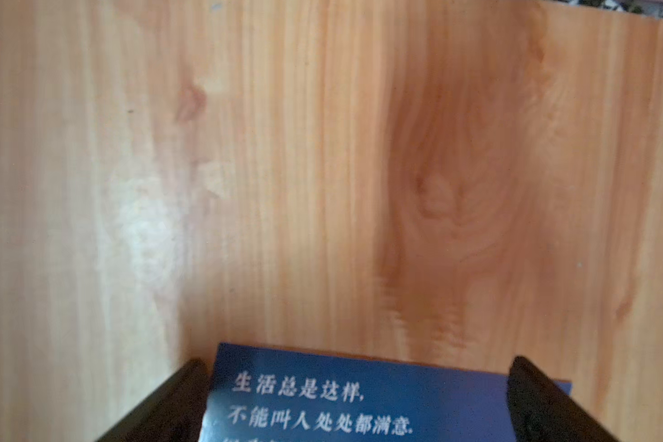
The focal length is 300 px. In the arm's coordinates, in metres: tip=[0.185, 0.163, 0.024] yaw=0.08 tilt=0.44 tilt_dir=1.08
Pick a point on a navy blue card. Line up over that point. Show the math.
Navy blue card: pixel (307, 417)
Going straight down, the gripper lands at: (348, 354)
Gap right in the picture ≈ -0.015 m
Gap up in the picture ≈ -0.019 m
Picture right, in the arm's axes = (cos(yaw), sin(yaw)) = (cos(0.08), sin(0.08)) = (0.997, 0.080)
Picture up, in the arm's axes = (-sin(yaw), cos(yaw)) = (-0.080, 0.997)
Move = gap right × picture right + gap up × picture up = -0.015 × (0.997, 0.080) + (-0.019) × (-0.080, 0.997) = (-0.013, -0.020) m
New position = tip + move = (0.185, 0.163) + (-0.013, -0.020) = (0.172, 0.143) m
Distance to move = √((-0.013)² + (-0.020)²) = 0.024 m
Already lined up (within 0.02 m)? 0.024 ≥ 0.02, so no
